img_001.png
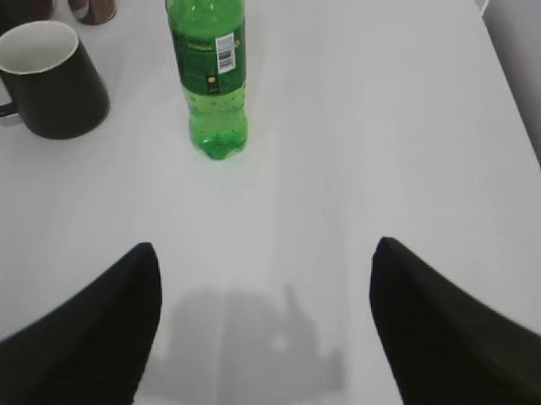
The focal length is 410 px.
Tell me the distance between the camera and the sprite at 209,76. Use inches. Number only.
13.1
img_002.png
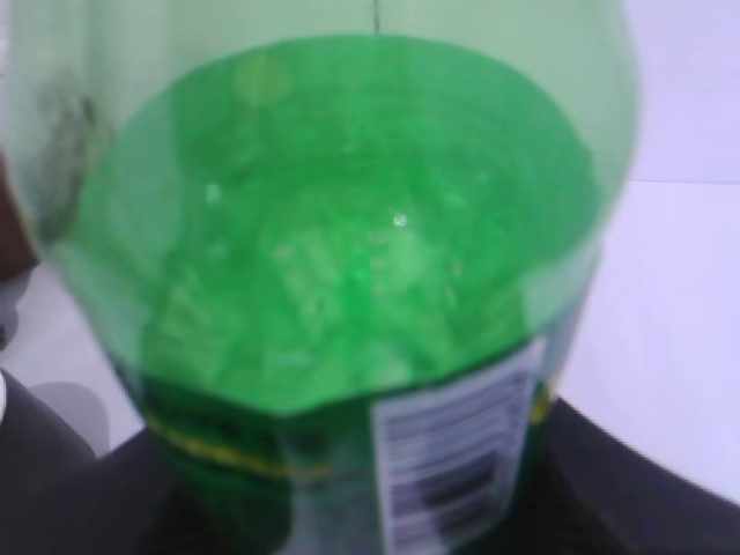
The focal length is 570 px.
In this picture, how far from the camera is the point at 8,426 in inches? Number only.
7.9
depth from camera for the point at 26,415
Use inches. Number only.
8.4
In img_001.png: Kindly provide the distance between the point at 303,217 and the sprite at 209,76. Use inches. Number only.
5.7
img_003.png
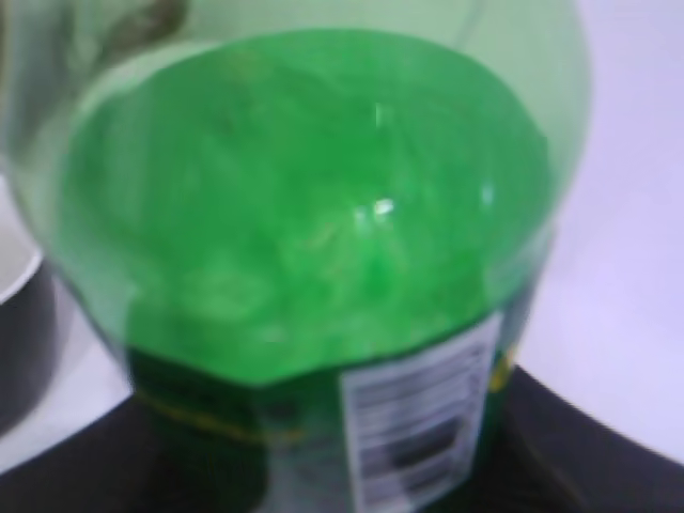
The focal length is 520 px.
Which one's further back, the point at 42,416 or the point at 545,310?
point at 545,310
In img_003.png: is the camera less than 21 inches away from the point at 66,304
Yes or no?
yes
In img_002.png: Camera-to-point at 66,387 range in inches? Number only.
11.8
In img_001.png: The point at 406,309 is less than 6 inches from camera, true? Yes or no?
yes
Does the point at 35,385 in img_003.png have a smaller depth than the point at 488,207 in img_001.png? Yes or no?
yes
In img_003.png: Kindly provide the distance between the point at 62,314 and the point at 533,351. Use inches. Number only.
10.7
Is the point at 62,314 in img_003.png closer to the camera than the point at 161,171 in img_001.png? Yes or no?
yes
